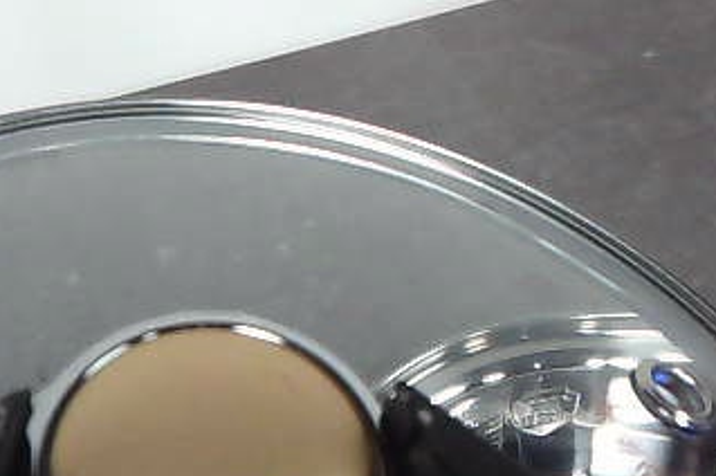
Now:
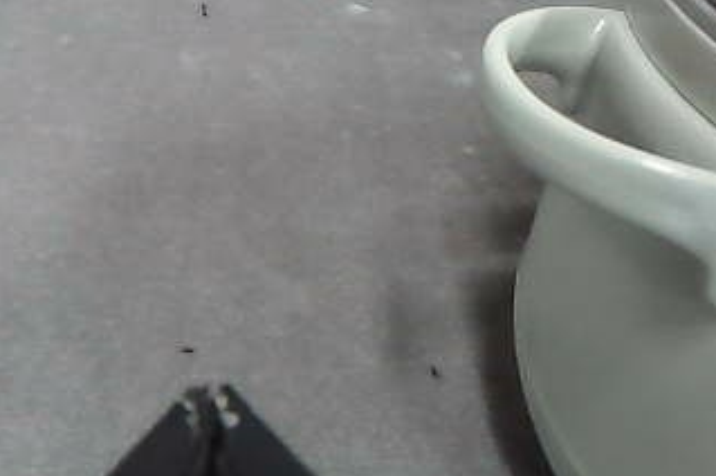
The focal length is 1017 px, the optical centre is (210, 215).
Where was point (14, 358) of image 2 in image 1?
out of view
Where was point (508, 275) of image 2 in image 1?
out of view
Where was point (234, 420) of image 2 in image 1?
on the gripper
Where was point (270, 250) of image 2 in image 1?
out of view
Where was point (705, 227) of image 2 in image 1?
out of view
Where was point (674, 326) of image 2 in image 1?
out of view
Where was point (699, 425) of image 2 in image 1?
out of view
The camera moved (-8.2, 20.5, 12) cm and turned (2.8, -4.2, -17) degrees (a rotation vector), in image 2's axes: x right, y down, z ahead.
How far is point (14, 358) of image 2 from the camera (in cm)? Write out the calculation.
Same point in image 1: out of view, so can't triangulate
Depth by eye ≈ 29.9 cm
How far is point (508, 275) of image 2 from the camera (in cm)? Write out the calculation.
Same point in image 1: out of view, so can't triangulate
Depth by eye ≈ 34.5 cm
